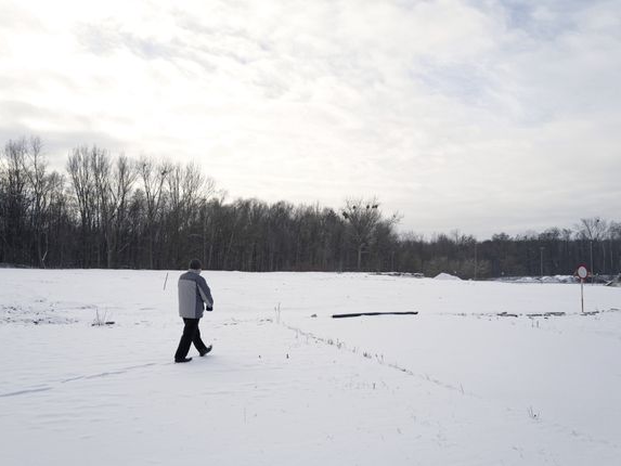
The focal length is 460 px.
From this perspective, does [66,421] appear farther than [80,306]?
No

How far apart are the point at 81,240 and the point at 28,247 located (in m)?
5.97

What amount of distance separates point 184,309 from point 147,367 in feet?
4.50

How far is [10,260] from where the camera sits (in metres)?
54.0

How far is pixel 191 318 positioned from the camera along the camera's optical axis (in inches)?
389

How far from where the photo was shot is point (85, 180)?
5932 cm

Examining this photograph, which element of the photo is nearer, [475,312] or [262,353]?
[262,353]

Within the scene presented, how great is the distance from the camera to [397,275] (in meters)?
52.8

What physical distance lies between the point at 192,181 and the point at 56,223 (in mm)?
17702

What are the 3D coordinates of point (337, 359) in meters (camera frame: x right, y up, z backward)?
(0.61, -2.86, -10.45)

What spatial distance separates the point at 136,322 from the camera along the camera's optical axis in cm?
1757

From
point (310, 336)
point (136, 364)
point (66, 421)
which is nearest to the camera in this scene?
point (66, 421)

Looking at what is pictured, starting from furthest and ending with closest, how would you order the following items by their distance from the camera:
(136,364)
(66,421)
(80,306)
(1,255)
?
1. (1,255)
2. (80,306)
3. (136,364)
4. (66,421)

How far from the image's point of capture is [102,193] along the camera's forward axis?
59.3 m

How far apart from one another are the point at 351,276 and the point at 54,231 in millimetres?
38761

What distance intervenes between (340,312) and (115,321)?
10.8m

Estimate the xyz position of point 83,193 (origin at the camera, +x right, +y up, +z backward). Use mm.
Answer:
(-28947, 5054, -59131)

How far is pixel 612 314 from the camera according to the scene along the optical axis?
2478cm

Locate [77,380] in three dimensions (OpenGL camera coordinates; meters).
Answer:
(-4.02, -2.56, -7.99)

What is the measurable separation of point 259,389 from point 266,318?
12.9m

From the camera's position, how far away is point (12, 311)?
63.5ft

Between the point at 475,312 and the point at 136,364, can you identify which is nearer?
the point at 136,364

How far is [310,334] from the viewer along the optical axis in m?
15.0
